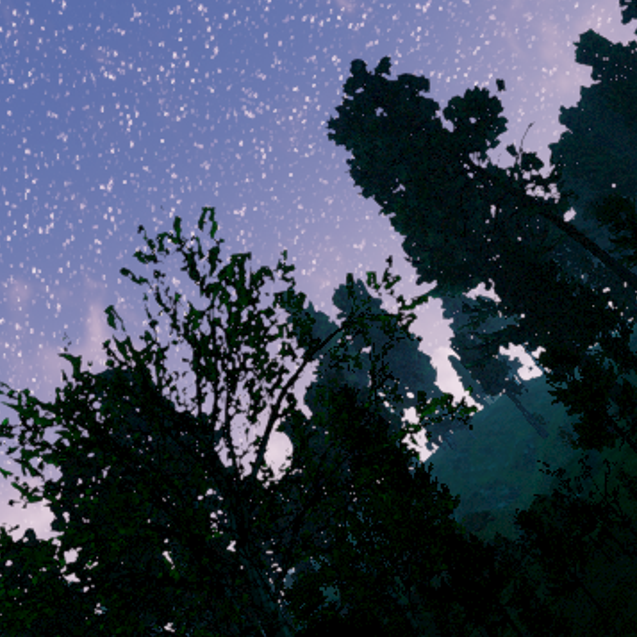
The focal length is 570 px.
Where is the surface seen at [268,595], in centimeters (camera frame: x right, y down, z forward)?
(-110, 639, 1466)

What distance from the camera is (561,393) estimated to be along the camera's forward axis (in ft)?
132

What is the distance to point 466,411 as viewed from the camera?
16.7 metres

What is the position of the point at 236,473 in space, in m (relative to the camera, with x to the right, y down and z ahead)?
(-1.98, 3.74, 15.12)

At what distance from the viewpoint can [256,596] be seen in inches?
577

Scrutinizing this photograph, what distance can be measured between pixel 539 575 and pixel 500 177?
44.8 meters

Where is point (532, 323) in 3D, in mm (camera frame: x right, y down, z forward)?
(27462, 313, 71741)

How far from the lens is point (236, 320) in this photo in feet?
45.3

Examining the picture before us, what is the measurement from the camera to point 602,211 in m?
55.7

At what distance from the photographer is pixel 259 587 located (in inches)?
579

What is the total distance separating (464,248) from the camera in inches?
3022

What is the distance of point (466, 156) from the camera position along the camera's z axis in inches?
2757

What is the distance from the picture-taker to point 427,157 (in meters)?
68.4
